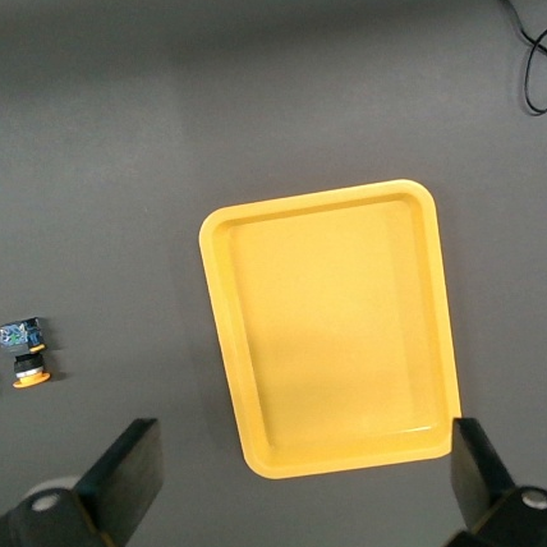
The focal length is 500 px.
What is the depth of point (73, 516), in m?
0.100
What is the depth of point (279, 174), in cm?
57.0
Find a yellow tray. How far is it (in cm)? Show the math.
Pixel: (327, 281)
Edges: (312, 193), (355, 468)
Apparent span = sqrt((355 - 312)**2 + (468 - 193)**2) = 278 px
Real span ~ 33.6 cm
Distance from the camera = focal length * real span / apparent span = 500 * 33.6 / 278 = 60.4 cm
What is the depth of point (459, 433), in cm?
14.0
